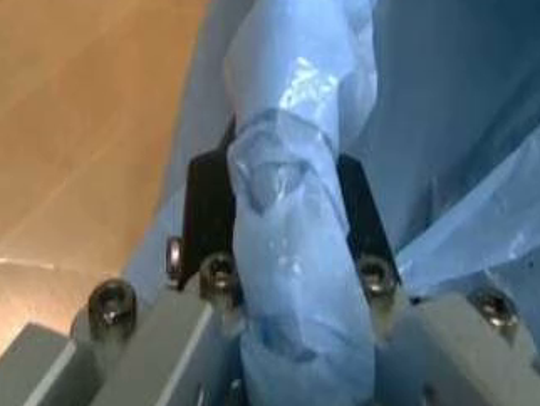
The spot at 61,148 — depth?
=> 86.9 centimetres
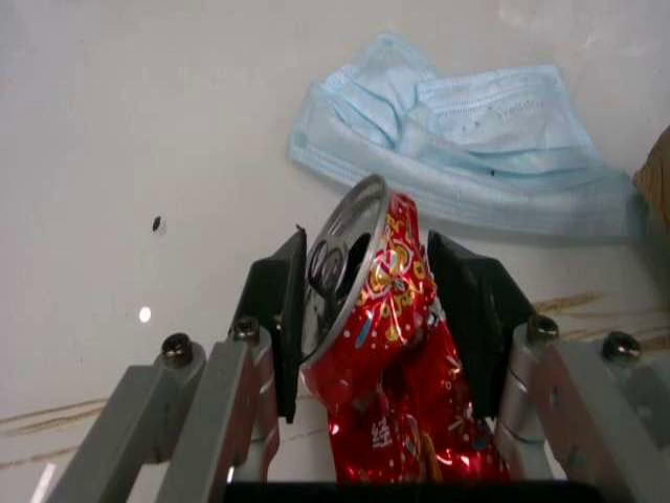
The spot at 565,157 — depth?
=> 16.5 centimetres
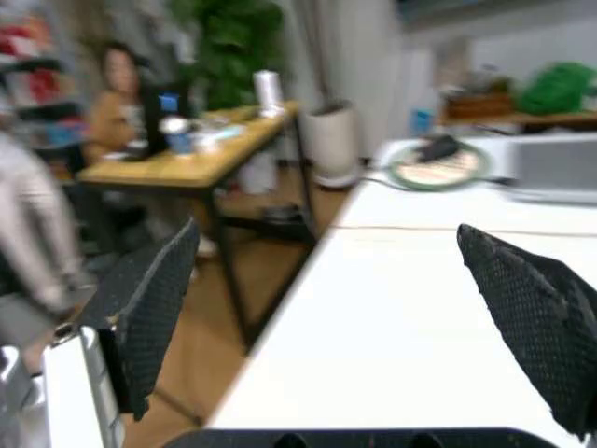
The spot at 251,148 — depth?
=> 134.0 centimetres
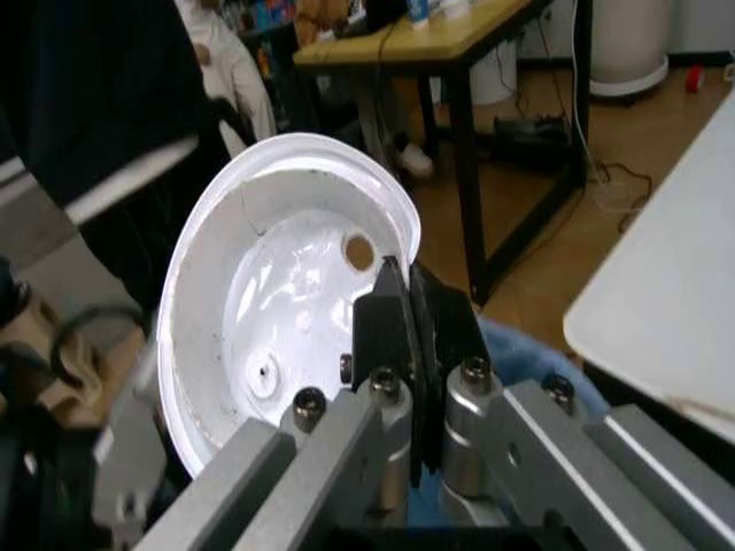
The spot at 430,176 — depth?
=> 221.5 centimetres
